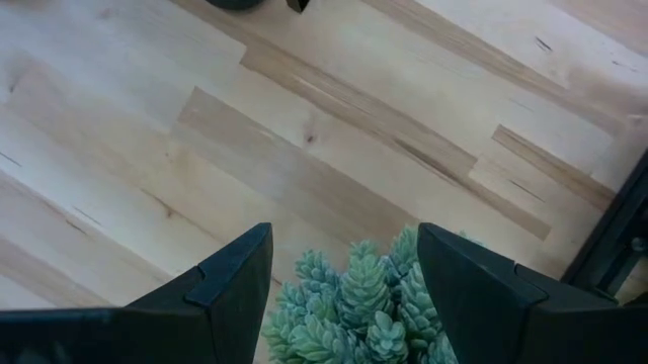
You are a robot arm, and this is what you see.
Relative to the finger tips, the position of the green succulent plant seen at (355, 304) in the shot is lower.
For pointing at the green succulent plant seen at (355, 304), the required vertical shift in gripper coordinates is down.
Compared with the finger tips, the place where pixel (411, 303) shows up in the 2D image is lower.
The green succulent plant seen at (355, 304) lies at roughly 13.7 centimeters from the camera.
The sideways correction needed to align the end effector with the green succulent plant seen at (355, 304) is 0.3 centimeters to the right.
